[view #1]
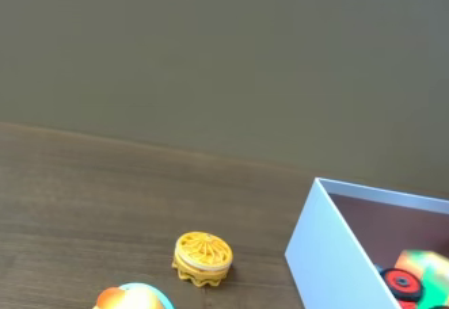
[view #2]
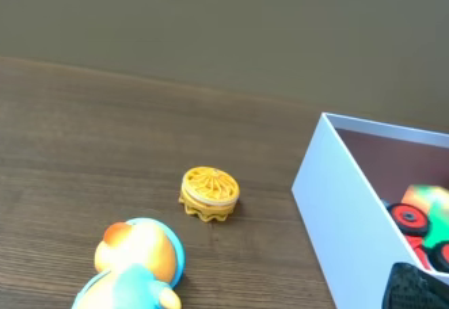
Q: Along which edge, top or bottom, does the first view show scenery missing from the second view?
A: top
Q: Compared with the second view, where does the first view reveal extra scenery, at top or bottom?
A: top
